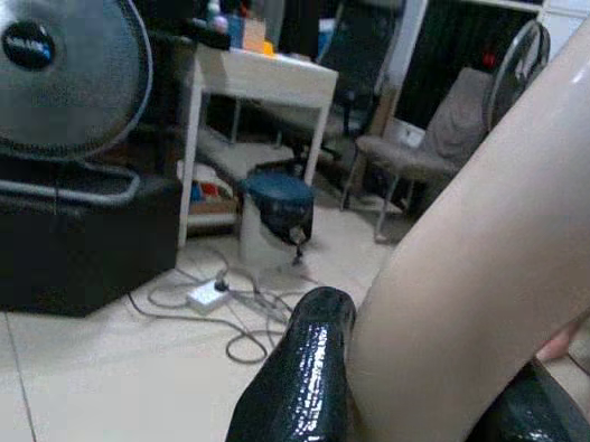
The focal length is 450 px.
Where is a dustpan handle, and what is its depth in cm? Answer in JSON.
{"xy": [523, 213], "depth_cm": 5.6}
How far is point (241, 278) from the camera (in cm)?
134.2
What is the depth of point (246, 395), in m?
0.063
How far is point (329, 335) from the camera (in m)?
0.068
